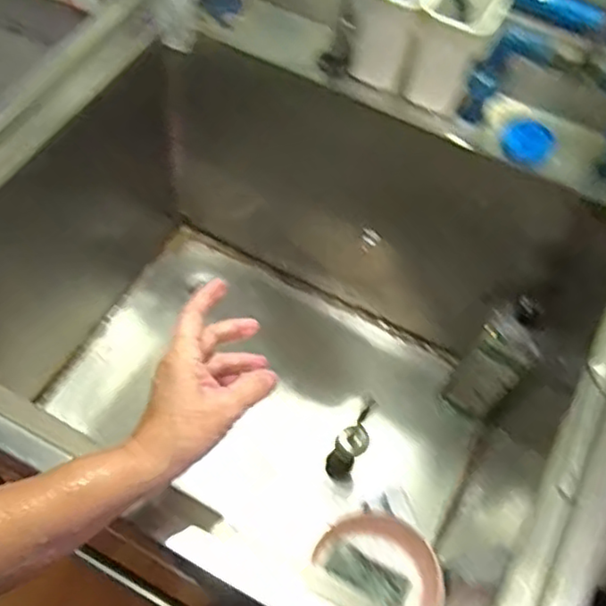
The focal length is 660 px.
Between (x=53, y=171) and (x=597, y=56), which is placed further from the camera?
(x=53, y=171)

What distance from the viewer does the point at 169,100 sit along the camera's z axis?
0.886 metres

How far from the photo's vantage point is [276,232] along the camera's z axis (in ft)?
3.762

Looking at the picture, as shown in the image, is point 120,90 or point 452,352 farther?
point 452,352

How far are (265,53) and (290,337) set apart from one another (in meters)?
0.408

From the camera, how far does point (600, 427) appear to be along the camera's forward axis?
58.3 centimetres

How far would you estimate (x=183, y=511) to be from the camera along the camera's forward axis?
1.719 feet

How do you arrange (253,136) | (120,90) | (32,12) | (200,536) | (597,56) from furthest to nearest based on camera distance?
(32,12) → (253,136) → (120,90) → (597,56) → (200,536)

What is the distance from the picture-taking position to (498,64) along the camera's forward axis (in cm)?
75.8

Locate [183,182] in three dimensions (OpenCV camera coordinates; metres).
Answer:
(-0.192, -0.187, 1.074)

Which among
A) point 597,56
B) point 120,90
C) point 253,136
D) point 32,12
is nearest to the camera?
point 597,56

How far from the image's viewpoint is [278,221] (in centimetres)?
113.4

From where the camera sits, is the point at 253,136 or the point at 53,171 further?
the point at 253,136

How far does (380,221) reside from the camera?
42.59 inches

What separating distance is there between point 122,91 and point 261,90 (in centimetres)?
21.1

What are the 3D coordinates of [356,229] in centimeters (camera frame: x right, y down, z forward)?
(8.4, -11.5, 111.2)

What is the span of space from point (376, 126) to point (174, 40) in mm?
291

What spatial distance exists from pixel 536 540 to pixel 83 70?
671mm

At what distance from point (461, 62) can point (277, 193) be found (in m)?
0.399

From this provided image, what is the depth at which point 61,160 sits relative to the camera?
31.59 inches

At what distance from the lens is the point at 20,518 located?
38.9 cm

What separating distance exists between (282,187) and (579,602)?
76.2 centimetres

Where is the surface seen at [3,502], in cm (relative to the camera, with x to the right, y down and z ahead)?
(-18.7, 12.3, 38.8)
